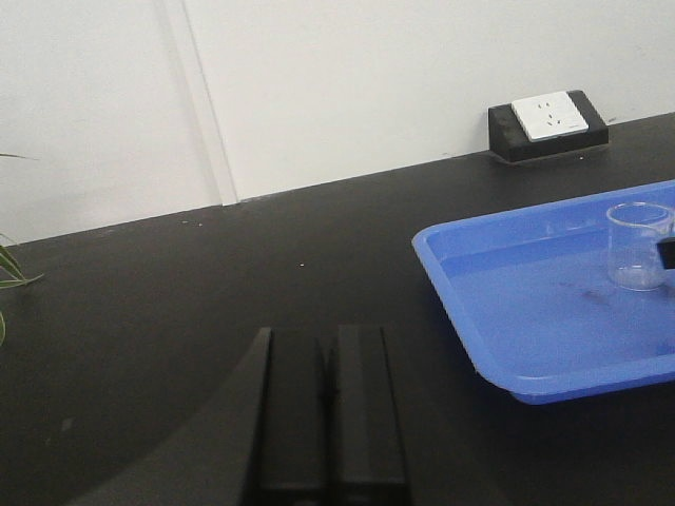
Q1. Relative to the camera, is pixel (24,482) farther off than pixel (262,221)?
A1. no

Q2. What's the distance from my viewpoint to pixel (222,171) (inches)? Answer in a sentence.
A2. The image puts pixel (222,171) at a depth of 32.6in.

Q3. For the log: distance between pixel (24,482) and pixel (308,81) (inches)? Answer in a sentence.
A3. As the crow flies, pixel (24,482) to pixel (308,81) is 24.4in.

